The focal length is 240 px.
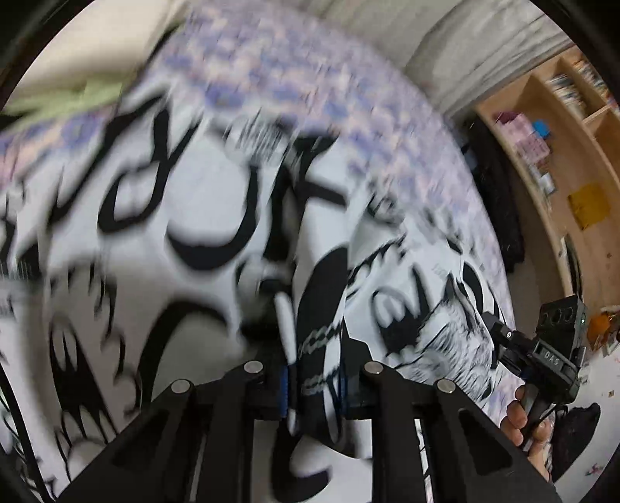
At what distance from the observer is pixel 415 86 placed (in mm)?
892

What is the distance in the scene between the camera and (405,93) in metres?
0.61

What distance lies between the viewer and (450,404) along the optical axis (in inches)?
1.97

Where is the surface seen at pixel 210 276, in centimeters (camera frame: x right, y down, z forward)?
(-5.6, 0.8, 12.9)

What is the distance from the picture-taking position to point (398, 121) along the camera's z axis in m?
0.45

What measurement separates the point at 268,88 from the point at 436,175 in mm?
412

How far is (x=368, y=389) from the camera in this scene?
0.07 meters

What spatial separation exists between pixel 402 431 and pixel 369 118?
44.3cm

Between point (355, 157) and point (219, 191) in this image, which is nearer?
point (219, 191)

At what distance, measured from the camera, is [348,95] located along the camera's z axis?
1.156 feet

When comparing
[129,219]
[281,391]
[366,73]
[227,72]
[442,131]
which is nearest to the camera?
[281,391]

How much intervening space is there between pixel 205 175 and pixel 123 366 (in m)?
0.13

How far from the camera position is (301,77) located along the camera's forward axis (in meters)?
0.29

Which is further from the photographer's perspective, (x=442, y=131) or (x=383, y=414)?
(x=442, y=131)

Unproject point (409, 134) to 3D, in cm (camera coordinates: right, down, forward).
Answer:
(22.8, -29.0, 45.1)

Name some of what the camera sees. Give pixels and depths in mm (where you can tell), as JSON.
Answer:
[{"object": "floral bed", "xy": [293, 76], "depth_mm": 279}, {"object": "black-and-white shirt", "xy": [162, 247]}]

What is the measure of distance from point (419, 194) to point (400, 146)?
11.6 cm

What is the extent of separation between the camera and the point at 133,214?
11.1 cm
